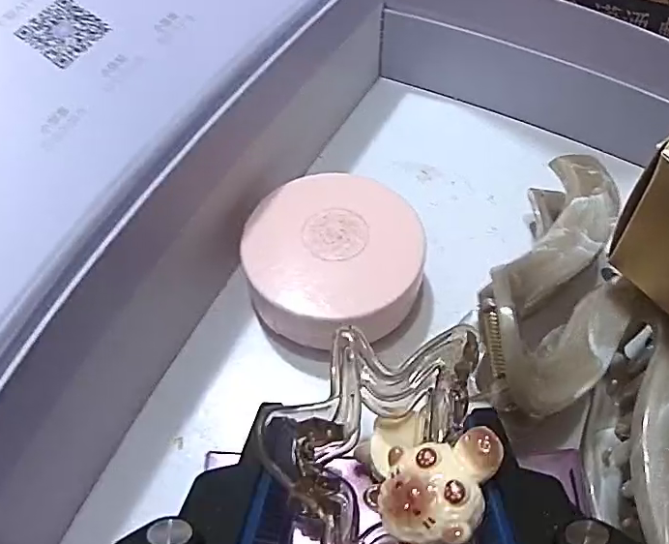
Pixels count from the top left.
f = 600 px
[request] Tell me which of the spot at pixel (238, 440) and the spot at pixel (110, 287) is more distant from the lens.
[reply] I think the spot at pixel (238, 440).
[request] In this picture, how far from the camera is the spot at pixel (581, 450)?
[reply] The spot at pixel (581, 450) sits about 131 millimetres away.
[request] camera distance: the spot at pixel (516, 541) less than the spot at pixel (566, 471)?
[reply] Yes.
[request] The spot at pixel (22, 107) — depth?
[reply] It's 119 millimetres away.
[request] How far from the camera would you say the spot at pixel (96, 75) is?
[reply] Roughly 129 millimetres from the viewpoint.
[request] How distant is the spot at pixel (566, 471) from the spot at pixel (96, 75)?
[reply] It comes to 146 millimetres.
[request] Now find how far the spot at pixel (516, 541) is from the spot at pixel (22, 107).
[reply] Around 131 millimetres, point to point.
[request] What's the length of the vector from the spot at pixel (110, 287) to the spot at pixel (238, 440)?
[reply] roughly 54 millimetres
